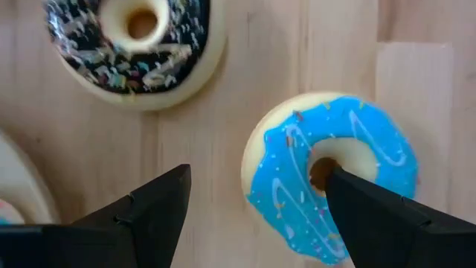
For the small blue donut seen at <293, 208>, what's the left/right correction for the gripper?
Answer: 1.4 centimeters to the right, approximately.
